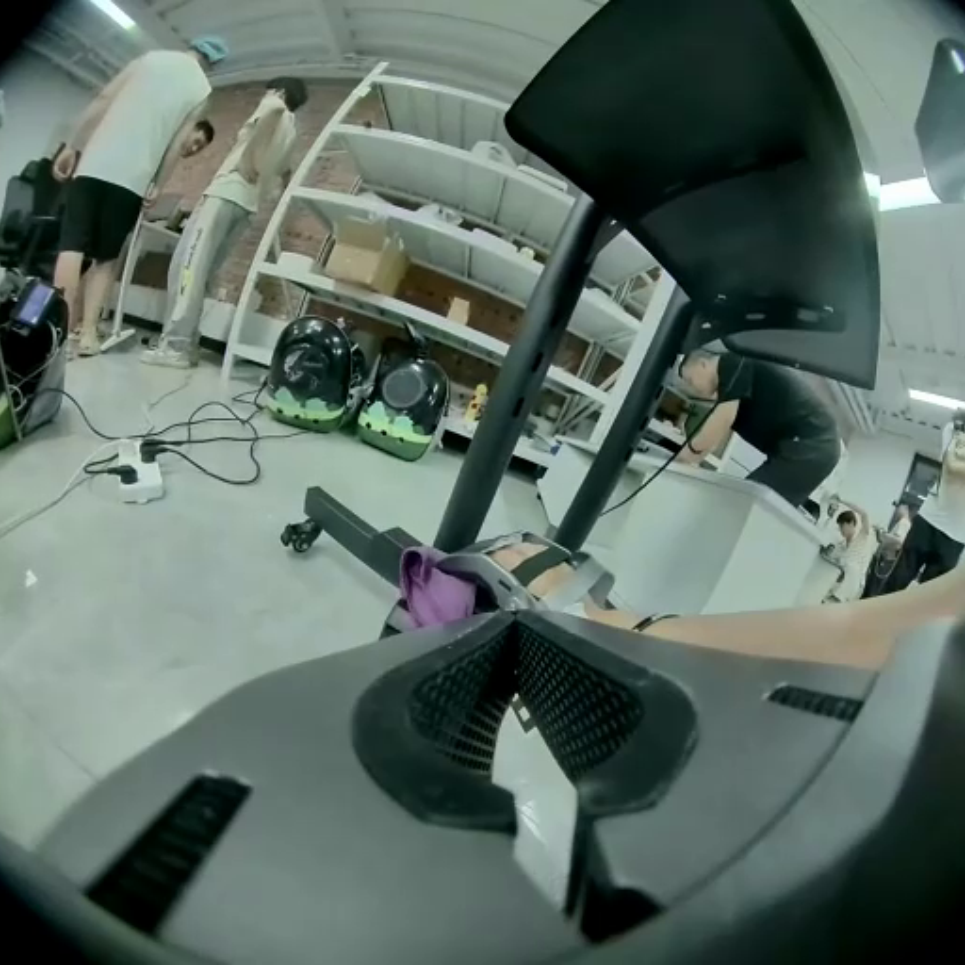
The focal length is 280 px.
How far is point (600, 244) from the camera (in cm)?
25.0
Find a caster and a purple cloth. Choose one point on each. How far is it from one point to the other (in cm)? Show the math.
Caster: pixel (300, 538), depth ≈ 43.6 cm
Purple cloth: pixel (438, 598), depth ≈ 25.5 cm
Offset in the image plane ≈ 29.9 cm
Depth offset = 43.6 - 25.5 = 18.1 cm
Distance = √(offset in the image plane² + depth offset²) = √(29.9² + 18.1²) = 35.0 cm
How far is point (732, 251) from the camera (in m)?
0.205
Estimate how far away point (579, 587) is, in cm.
23.4
